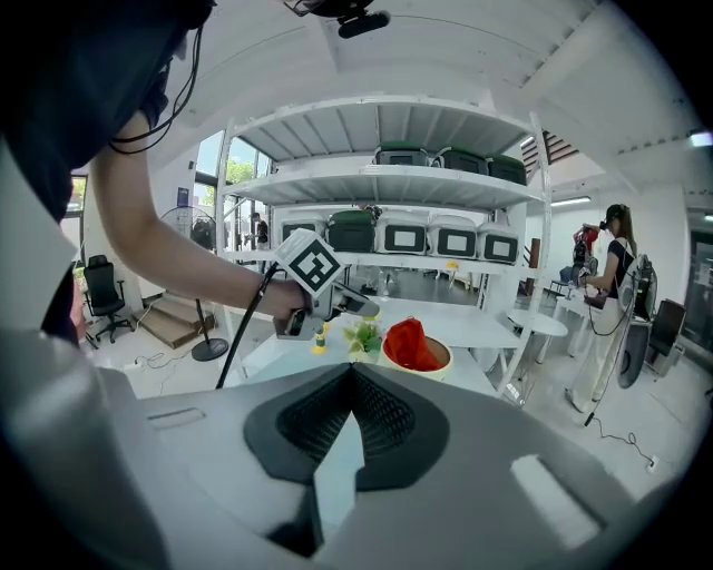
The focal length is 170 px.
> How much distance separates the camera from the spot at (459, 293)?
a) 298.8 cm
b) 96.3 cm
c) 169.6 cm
a
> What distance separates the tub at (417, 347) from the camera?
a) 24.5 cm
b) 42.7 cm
b
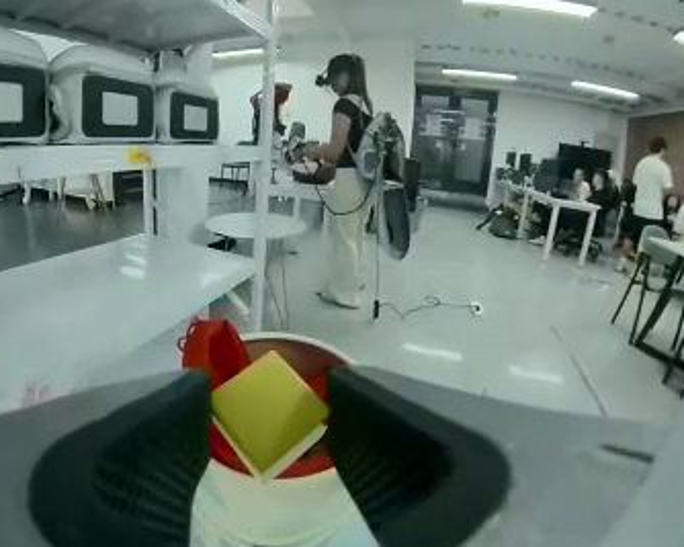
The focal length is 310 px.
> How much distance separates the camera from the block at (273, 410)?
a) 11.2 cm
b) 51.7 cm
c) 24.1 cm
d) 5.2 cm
a
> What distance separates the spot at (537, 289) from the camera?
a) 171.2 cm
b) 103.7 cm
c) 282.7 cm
c
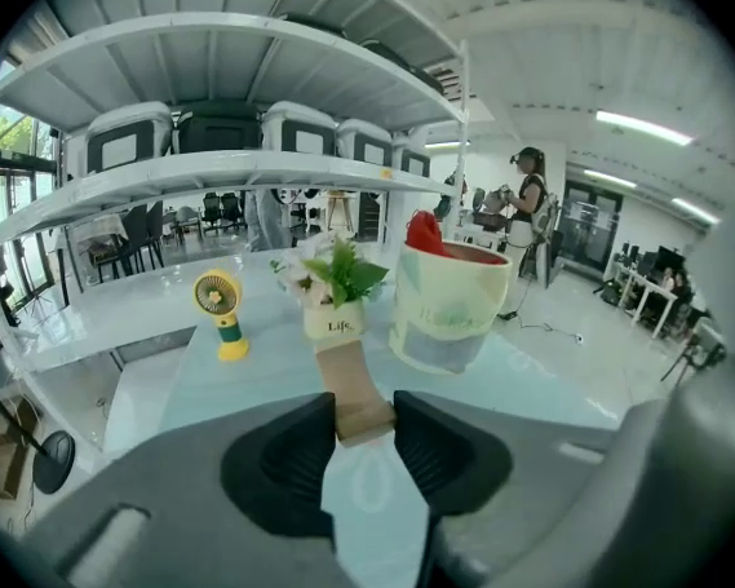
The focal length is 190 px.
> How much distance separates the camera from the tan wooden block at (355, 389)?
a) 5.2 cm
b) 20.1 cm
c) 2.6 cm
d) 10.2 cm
d
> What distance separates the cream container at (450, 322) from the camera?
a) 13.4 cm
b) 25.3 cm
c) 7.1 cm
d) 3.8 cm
b
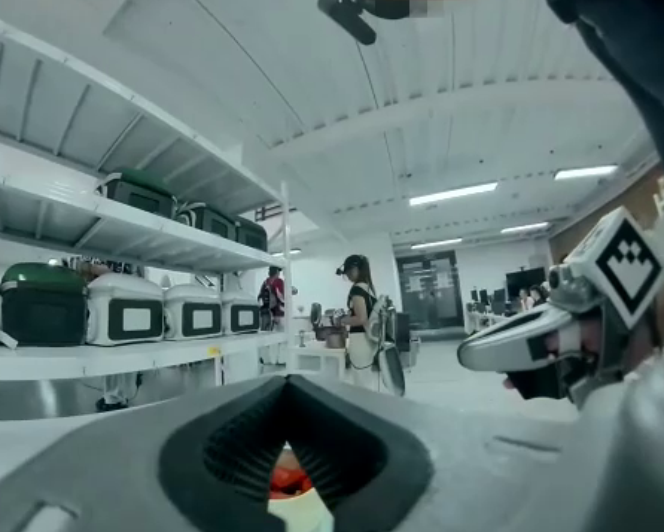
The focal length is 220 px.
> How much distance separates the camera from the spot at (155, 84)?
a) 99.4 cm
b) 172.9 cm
a
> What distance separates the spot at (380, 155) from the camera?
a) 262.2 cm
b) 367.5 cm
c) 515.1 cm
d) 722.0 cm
a
